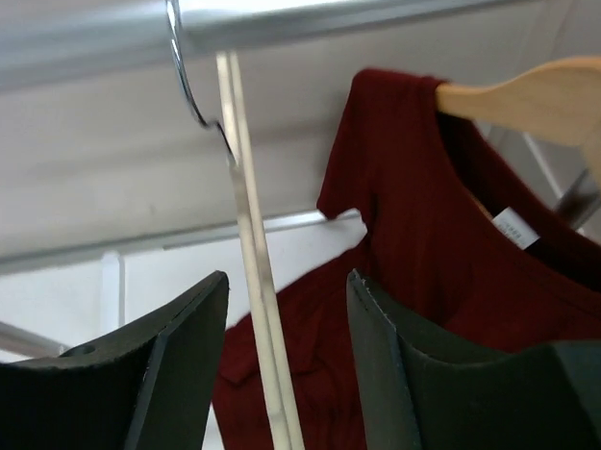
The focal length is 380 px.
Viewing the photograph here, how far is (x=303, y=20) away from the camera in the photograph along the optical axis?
12.1 centimetres

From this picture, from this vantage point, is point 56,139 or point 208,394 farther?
point 56,139

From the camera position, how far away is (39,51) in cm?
12.1

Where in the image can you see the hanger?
[256,243]

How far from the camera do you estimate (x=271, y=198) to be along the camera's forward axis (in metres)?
0.629

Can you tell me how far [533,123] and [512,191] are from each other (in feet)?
0.215

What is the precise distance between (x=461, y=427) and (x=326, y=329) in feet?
1.628

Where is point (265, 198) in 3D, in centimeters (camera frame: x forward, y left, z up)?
(62.7, 5.7, 4.3)

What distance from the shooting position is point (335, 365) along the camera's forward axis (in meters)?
0.510

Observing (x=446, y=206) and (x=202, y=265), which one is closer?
(x=446, y=206)

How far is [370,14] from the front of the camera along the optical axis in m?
0.121

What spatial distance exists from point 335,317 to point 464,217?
0.292 meters

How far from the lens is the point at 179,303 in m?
0.106

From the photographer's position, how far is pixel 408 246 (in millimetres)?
401

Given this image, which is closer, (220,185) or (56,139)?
(56,139)

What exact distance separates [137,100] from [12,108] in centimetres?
13.5

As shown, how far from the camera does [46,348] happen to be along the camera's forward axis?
0.409 m

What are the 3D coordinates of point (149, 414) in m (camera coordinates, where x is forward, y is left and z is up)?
(0.069, 0.028, -0.035)
